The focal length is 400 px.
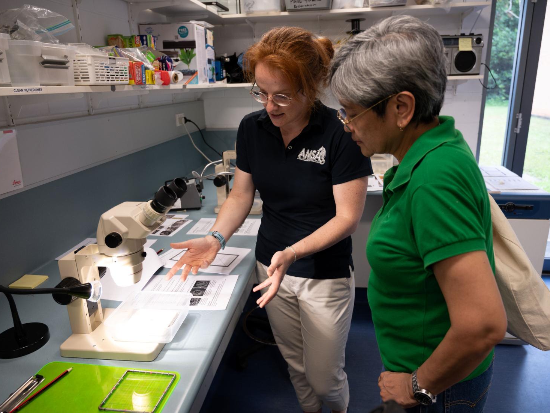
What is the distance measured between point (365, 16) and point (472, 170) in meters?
2.49

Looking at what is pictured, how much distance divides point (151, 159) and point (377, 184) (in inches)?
57.7

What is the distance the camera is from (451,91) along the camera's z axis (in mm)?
3065

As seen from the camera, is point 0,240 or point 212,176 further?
point 212,176

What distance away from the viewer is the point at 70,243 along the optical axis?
1753 mm

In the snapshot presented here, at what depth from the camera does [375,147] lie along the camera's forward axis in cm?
97

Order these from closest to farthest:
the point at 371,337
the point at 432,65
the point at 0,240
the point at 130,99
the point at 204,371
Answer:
the point at 432,65 < the point at 204,371 < the point at 0,240 < the point at 130,99 < the point at 371,337

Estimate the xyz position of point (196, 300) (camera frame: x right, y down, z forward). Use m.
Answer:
(-0.27, 0.32, 1.38)

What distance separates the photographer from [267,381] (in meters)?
2.30

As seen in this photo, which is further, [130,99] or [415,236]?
[130,99]

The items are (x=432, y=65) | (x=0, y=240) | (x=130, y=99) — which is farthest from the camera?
(x=130, y=99)

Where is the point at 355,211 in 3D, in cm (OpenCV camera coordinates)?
(29, 2, 142)

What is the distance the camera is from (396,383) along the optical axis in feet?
3.18

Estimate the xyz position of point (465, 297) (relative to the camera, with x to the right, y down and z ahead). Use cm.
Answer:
(35, 17, 73)

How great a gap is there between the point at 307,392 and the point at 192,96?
2349mm

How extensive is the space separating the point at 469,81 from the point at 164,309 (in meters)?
2.83

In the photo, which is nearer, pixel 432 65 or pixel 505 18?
pixel 432 65

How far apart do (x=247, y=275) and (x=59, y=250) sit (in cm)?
80

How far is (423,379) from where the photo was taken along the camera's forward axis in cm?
89

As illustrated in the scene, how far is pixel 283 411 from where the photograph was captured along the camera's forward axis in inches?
81.5

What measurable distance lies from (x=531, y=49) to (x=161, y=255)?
3060 millimetres

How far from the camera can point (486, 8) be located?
9.50 feet

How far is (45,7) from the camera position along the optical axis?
155 cm
